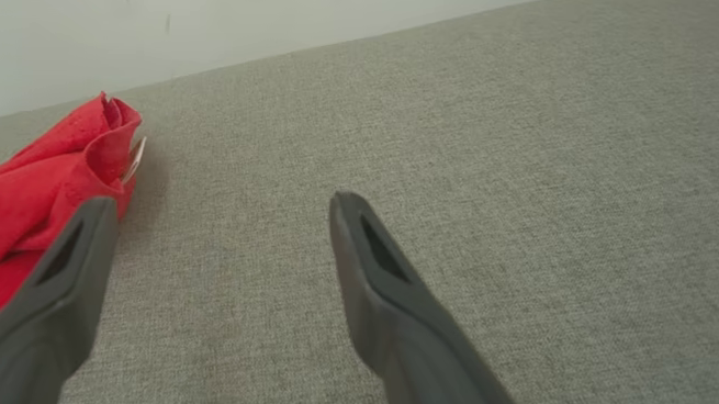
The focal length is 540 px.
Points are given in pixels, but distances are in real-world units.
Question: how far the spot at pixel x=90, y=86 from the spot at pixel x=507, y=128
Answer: about 18.3 inches

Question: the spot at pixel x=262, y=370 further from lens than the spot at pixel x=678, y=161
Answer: no

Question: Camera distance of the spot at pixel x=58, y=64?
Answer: about 21.1 inches

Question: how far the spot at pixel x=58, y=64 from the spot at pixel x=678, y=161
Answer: about 21.8 inches

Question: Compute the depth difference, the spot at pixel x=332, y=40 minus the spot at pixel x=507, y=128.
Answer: about 11.4 inches

